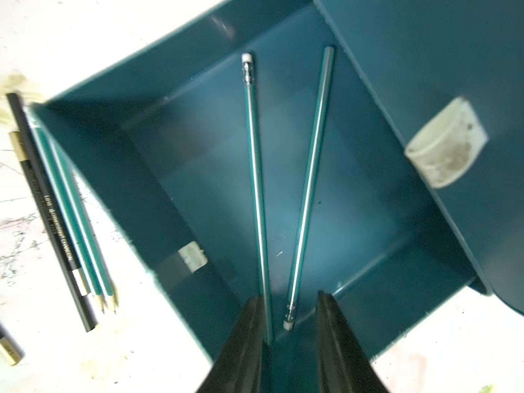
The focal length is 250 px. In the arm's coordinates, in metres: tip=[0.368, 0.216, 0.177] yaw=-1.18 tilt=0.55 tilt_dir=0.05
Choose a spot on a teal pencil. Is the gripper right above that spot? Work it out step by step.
Teal pencil: at (68, 184)
Where the gripper would land: (265, 250)
Gap right in the picture ≈ -0.168 m
Gap up in the picture ≈ 0.042 m
Picture right, in the arm's axes = (cos(yaw), sin(yaw)) = (cos(-1.18), sin(-1.18)) = (0.381, -0.925)
Picture up, in the arm's axes = (-sin(yaw), cos(yaw)) = (0.925, 0.381)
Move = gap right × picture right + gap up × picture up = -0.168 × (0.381, -0.925) + 0.042 × (0.925, 0.381) = (-0.025, 0.171) m
Target = tip + move = (0.368, 0.216) + (-0.025, 0.171) = (0.343, 0.387) m
Length of the move = √((-0.025)² + 0.171²) = 0.173 m
Lined up (within 0.02 m)? 0.173 ≥ 0.02, so no
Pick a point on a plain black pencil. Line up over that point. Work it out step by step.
Plain black pencil: at (22, 138)
Where the gripper would land: (265, 250)
Gap right in the picture ≈ -0.204 m
Gap up in the picture ≈ 0.080 m
Picture right, in the arm's axes = (cos(yaw), sin(yaw)) = (cos(-1.18), sin(-1.18)) = (0.381, -0.925)
Picture up, in the arm's axes = (-sin(yaw), cos(yaw)) = (0.925, 0.381)
Move = gap right × picture right + gap up × picture up = -0.204 × (0.381, -0.925) + 0.080 × (0.925, 0.381) = (-0.004, 0.219) m
Target = tip + move = (0.368, 0.216) + (-0.004, 0.219) = (0.364, 0.435) m
Length of the move = √((-0.004)² + 0.219²) = 0.219 m
Lined up already (within 0.02 m)? 0.219 ≥ 0.02, so no
